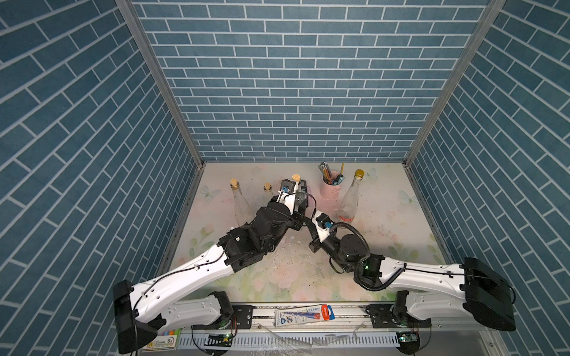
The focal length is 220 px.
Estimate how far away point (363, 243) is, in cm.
45.7
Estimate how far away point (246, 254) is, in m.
0.463
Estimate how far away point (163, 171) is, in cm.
92.8
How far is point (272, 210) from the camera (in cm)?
46.6
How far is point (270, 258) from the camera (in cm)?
89.0
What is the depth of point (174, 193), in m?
1.028
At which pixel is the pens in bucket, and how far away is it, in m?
(327, 177), 1.010 m
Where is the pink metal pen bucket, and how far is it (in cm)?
(329, 192), 101.4 cm
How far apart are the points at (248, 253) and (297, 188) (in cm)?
20.8
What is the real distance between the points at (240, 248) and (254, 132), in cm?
76.8
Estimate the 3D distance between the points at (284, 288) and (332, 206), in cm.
42.3
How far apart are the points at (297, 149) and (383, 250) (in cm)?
66.1
